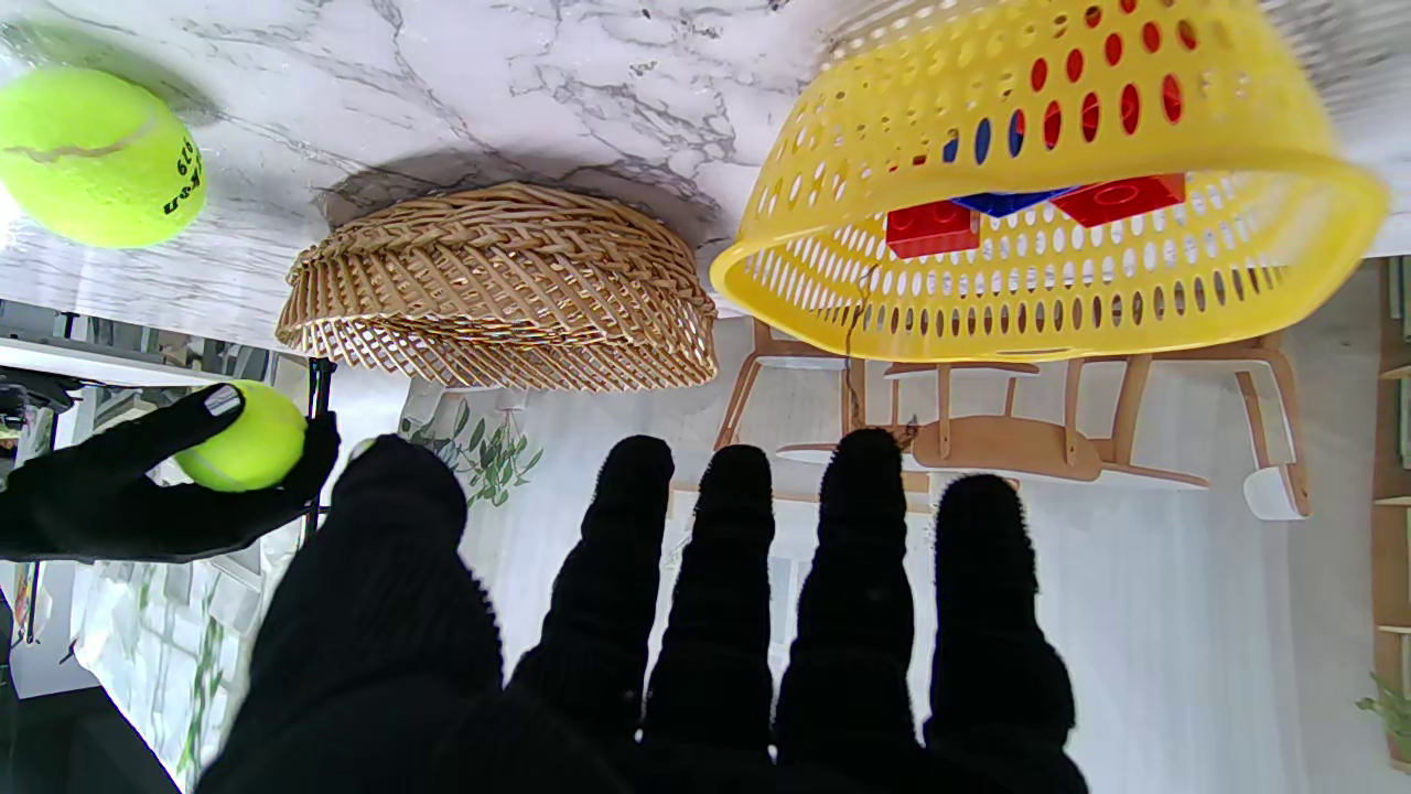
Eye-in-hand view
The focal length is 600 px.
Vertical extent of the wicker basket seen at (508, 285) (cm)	7.2
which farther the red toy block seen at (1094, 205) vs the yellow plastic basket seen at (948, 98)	red toy block
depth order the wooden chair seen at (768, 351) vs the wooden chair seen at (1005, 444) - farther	wooden chair seen at (768, 351)
